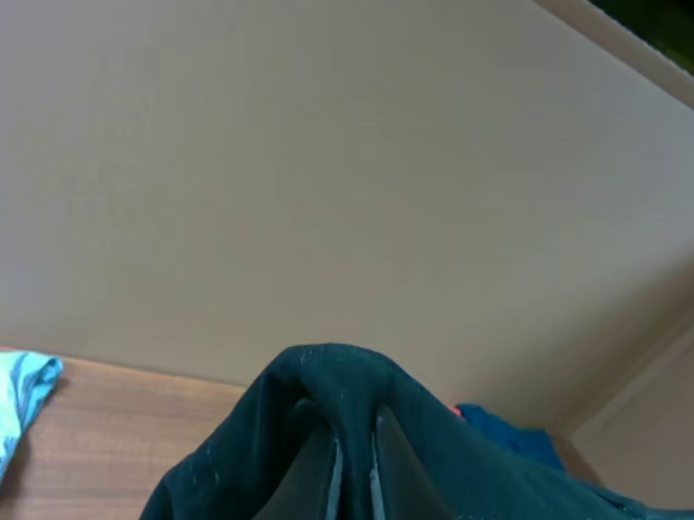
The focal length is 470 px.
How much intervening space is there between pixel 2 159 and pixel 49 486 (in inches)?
16.11

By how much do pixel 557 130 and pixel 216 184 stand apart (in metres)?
0.503

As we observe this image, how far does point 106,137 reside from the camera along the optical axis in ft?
1.962

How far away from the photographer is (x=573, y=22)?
0.607 meters

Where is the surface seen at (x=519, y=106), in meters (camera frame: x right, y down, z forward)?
(0.246, -0.219, 0.657)

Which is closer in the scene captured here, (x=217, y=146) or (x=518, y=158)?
(x=217, y=146)

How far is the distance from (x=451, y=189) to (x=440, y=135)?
91mm

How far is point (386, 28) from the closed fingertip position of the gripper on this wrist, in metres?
0.578

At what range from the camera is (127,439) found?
26.62 inches

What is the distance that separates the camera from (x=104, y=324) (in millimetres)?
741

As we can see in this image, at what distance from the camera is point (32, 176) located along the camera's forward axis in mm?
610

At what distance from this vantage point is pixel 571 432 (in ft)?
3.640

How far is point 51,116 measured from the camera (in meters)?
0.575

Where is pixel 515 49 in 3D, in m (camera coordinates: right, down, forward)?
(0.224, -0.279, 0.614)

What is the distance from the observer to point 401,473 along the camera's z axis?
6.5 centimetres

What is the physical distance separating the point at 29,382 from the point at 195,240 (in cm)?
29.7

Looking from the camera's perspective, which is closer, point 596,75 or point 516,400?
point 596,75

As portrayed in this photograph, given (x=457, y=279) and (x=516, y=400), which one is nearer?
(x=457, y=279)

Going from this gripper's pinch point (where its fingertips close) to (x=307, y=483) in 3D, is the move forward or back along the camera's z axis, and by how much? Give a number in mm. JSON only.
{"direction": "back", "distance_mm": 32}

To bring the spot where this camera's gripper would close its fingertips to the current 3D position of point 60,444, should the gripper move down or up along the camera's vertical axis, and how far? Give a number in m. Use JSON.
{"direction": "down", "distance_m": 0.212}

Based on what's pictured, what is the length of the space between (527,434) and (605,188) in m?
0.568

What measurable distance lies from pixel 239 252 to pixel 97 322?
0.827 ft

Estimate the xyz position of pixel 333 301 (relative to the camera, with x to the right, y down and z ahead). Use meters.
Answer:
(-0.022, 0.069, 0.789)

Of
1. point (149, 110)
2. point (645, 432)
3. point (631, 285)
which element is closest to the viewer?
point (149, 110)

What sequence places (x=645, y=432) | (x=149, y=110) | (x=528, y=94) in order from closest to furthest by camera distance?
1. (x=149, y=110)
2. (x=528, y=94)
3. (x=645, y=432)

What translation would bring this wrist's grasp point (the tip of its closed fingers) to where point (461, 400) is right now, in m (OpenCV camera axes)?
(0.243, 0.265, 0.891)

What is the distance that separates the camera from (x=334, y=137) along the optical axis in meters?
0.642
